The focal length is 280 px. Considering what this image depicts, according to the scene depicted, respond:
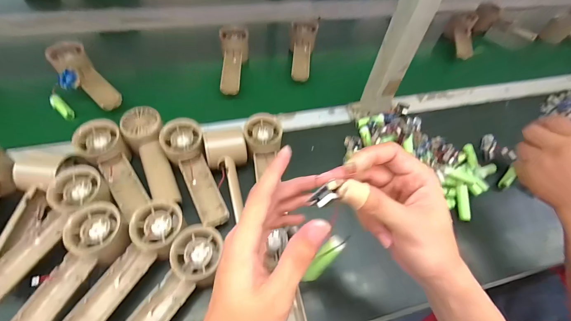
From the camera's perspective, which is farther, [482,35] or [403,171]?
[482,35]

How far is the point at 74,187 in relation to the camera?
13.56 inches

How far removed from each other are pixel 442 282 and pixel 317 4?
0.823m

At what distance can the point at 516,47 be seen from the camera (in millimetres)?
747

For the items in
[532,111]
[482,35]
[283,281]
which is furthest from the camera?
[482,35]

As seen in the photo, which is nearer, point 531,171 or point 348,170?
point 348,170

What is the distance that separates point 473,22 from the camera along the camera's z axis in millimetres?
674

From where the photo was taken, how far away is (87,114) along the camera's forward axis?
18.49 inches

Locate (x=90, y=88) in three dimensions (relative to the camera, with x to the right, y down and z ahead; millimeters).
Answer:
(-326, -120, 463)

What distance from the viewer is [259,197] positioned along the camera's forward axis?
0.664 feet

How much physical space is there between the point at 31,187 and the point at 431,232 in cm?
44.2

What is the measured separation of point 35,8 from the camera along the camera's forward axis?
2.273 feet

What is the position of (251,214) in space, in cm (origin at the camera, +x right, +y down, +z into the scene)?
(-2.4, 3.8, 19.7)

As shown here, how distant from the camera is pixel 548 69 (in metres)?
0.822

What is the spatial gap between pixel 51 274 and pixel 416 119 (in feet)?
1.797

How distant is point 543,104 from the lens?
1.878 feet

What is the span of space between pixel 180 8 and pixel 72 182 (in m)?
0.622

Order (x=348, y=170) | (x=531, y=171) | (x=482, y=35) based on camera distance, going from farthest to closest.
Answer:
(x=482, y=35) > (x=531, y=171) > (x=348, y=170)

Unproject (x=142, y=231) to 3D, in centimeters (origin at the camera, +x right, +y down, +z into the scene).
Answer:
(-16.5, 8.1, 31.9)

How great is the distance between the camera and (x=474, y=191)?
1.416ft

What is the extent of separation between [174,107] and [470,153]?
2.146 feet

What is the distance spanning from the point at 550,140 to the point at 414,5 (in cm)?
23.5

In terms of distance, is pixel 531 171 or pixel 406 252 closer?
pixel 406 252
